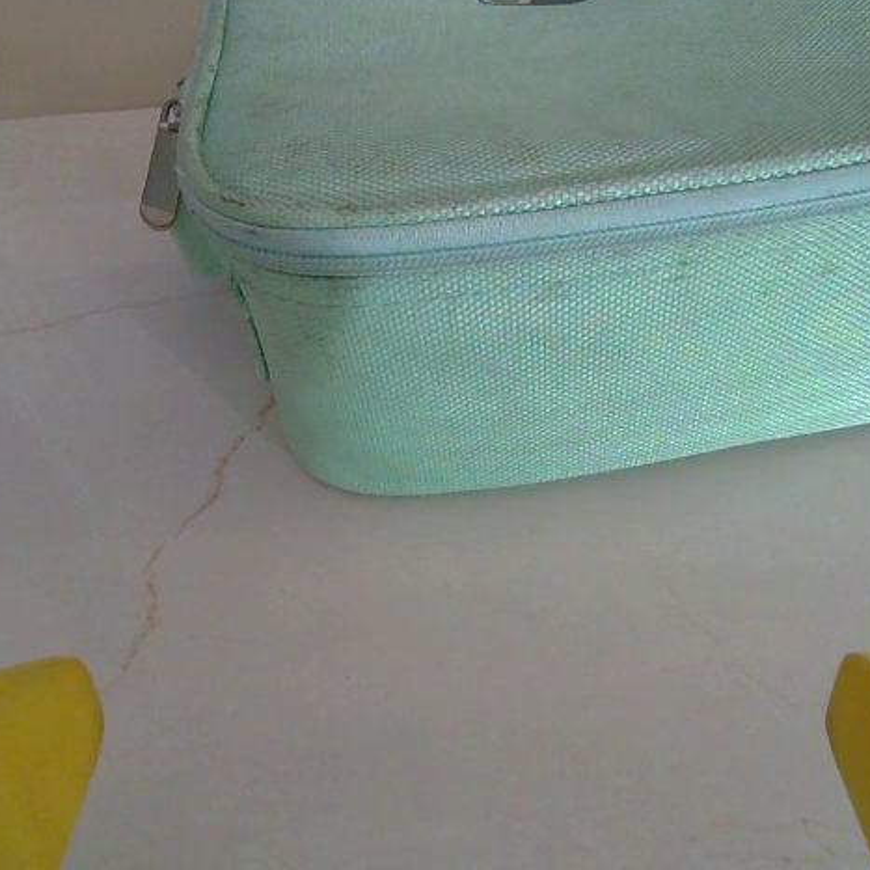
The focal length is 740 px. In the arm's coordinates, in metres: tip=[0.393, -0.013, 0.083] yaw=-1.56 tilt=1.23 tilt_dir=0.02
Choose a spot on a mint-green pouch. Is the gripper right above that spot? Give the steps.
Mint-green pouch: at (634, 256)
Spot straight below the gripper: (476, 850)
Error right in the picture: about 0.037 m
Error up in the picture: about 0.090 m
Picture right, in the arm's axes = (cos(yaw), sin(yaw)) = (cos(-1.56), sin(-1.56)) = (0.011, -1.000)
Picture up, in the arm's axes = (-sin(yaw), cos(yaw)) = (1.000, 0.011)
Move = error right * picture right + error up * picture up = 0.037 * (0.011, -1.000) + 0.090 * (1.000, 0.011) = (0.090, -0.036) m
New position = tip + move = (0.393, -0.013) + (0.090, -0.036) = (0.483, -0.049) m
Length of the move = sqrt(0.090^2 + (-0.036)^2) = 0.097 m
Lined up (within 0.02 m)? 0.097 >= 0.02, so no
